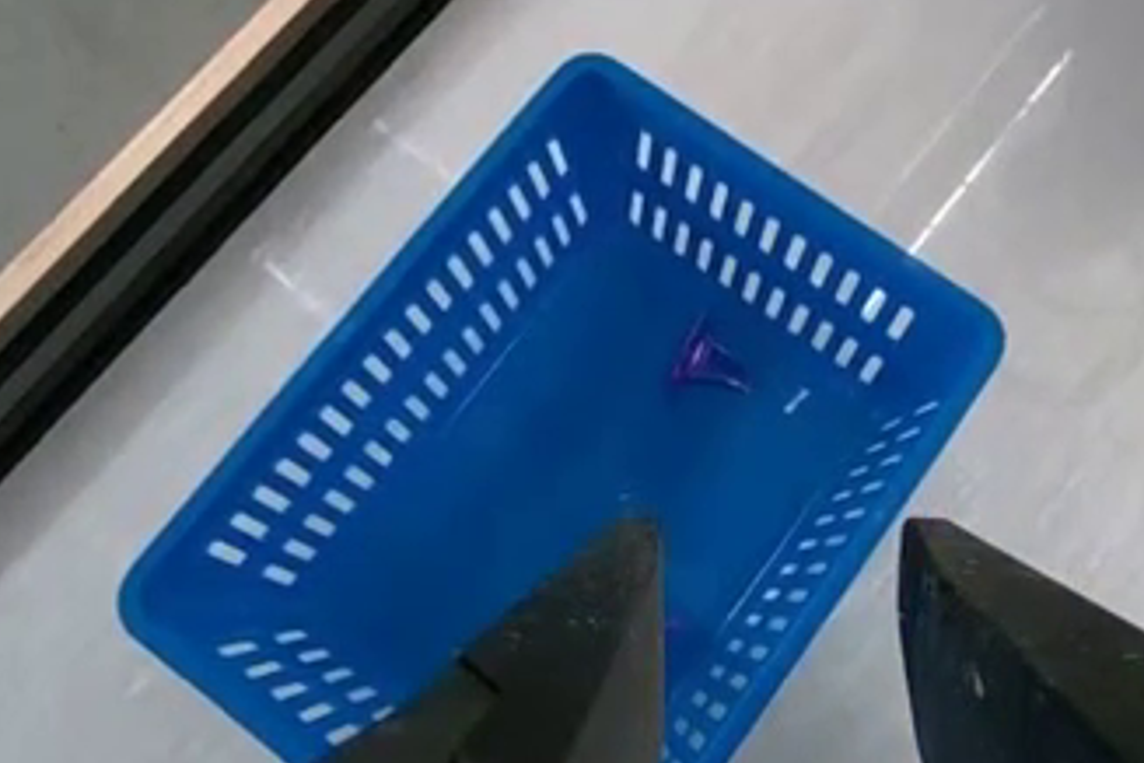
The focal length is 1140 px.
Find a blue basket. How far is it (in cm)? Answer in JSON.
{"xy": [568, 428], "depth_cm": 28.3}
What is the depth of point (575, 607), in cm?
8.4
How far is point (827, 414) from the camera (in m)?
0.283
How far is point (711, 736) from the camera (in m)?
0.216
